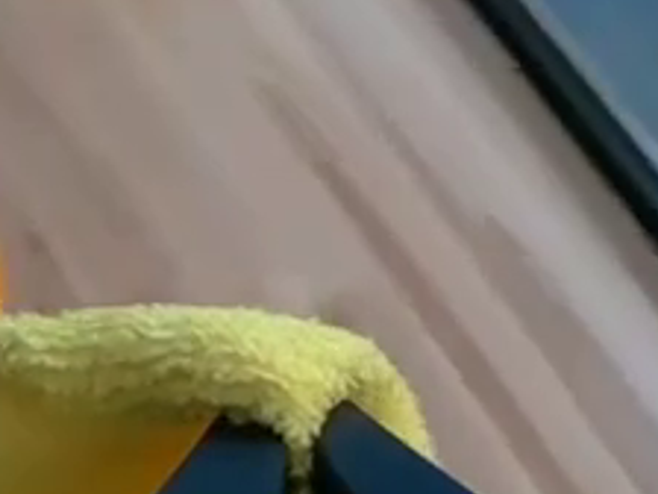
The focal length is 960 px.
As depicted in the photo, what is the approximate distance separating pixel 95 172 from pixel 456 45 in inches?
8.57

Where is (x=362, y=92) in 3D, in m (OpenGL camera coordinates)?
(0.016, 0.080, -0.506)

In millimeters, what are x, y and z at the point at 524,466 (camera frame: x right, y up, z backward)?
(88, -101, -450)

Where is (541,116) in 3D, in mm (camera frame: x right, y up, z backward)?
(113, 70, -537)

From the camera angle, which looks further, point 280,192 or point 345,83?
point 345,83

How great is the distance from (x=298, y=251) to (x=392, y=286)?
0.05 metres

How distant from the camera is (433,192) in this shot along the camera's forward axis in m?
0.49

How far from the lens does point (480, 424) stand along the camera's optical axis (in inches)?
17.73

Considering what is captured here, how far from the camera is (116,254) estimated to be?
0.42 metres

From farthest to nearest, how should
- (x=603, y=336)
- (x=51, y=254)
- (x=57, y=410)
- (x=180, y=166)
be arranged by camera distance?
(x=603, y=336), (x=180, y=166), (x=51, y=254), (x=57, y=410)

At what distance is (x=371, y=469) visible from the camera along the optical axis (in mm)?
84

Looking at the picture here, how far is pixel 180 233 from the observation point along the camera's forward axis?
44.0cm

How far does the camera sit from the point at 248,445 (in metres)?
0.09

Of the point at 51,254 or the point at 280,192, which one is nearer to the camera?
the point at 51,254

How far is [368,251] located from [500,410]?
0.10 meters

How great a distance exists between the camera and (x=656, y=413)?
483mm

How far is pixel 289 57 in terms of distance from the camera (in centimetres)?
50.0

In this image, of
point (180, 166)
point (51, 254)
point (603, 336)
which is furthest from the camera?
point (603, 336)

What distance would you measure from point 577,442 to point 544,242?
0.10 meters

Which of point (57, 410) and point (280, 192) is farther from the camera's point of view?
point (280, 192)

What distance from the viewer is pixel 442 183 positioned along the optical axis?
0.50m

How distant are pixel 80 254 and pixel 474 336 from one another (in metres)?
0.19

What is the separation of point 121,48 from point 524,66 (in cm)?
22.2
